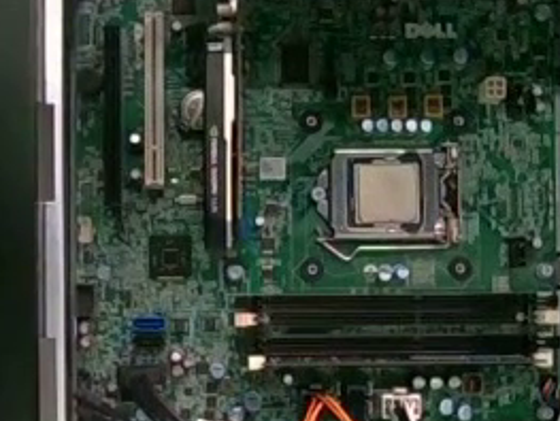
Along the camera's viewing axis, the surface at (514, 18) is 44.9 cm out.
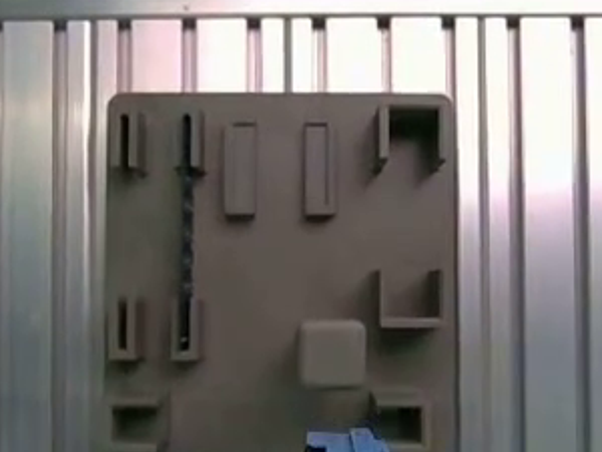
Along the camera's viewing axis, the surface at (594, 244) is 47.9 cm out.
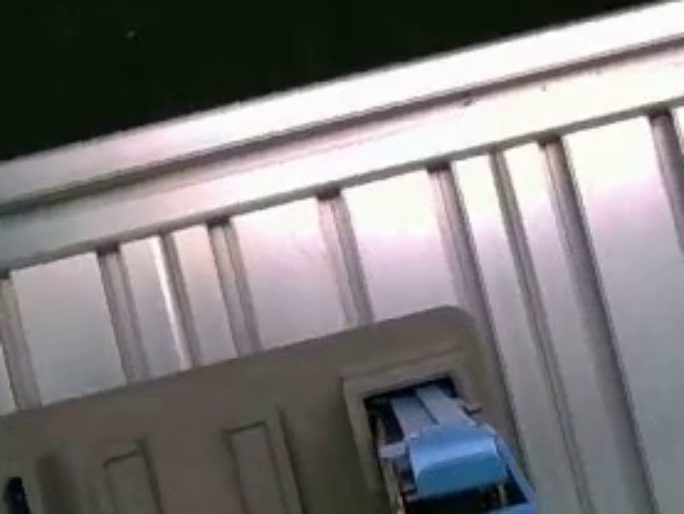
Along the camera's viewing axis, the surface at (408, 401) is 29.3 cm out.
